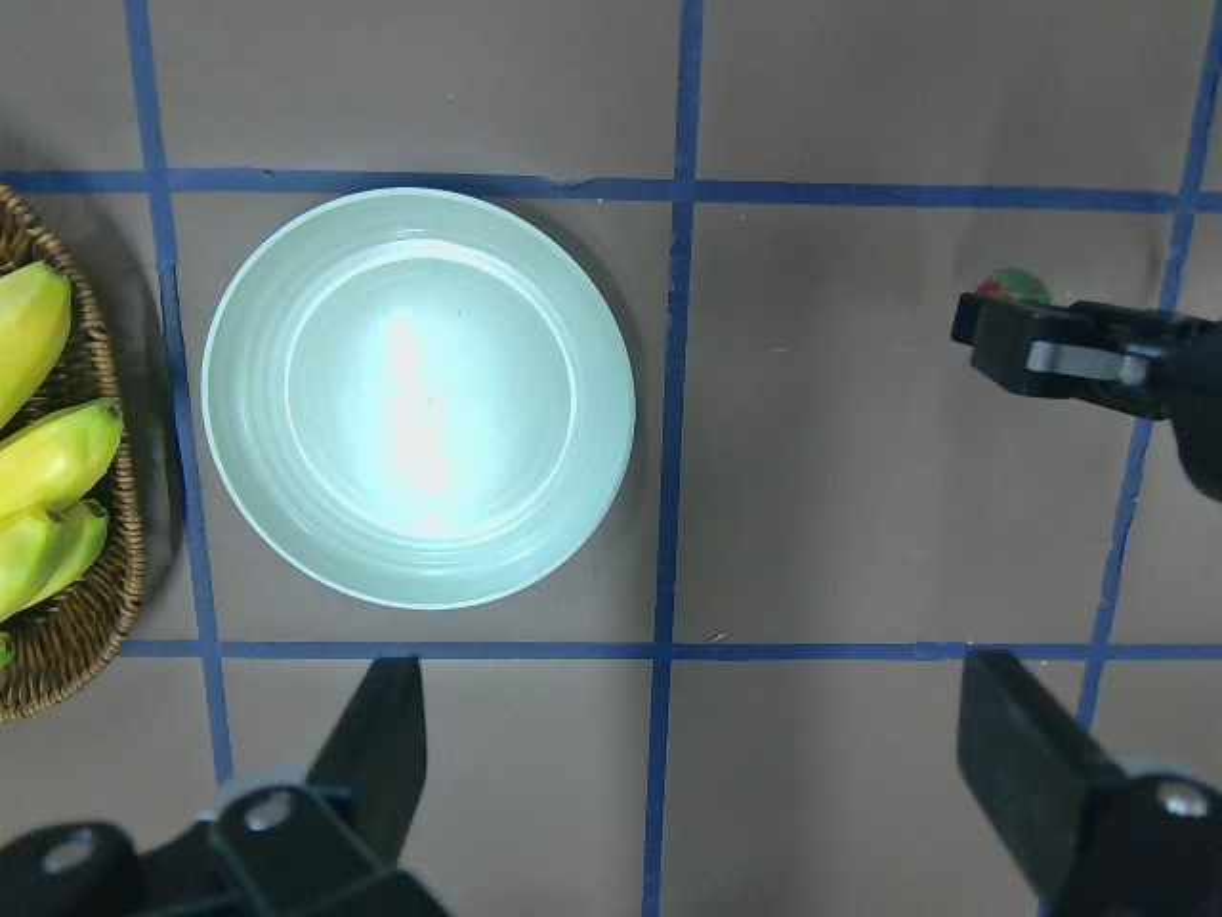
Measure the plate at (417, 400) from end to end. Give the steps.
Actual span ≈ 19.5 cm
Edges: (203, 398), (632, 398)
Span in the image = 632 - 203 = 429 px
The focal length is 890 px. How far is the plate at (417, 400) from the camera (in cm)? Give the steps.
Distance = focal length * actual span / span in the image = 890 * 19.5 / 429 = 40.5 cm
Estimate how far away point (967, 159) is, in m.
0.409
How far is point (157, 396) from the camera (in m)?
0.427
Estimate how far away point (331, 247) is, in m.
0.397
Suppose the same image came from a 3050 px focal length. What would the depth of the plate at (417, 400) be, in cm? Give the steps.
Distance = focal length * actual span / span in the image = 3050 * 19.5 / 429 = 138.6 cm
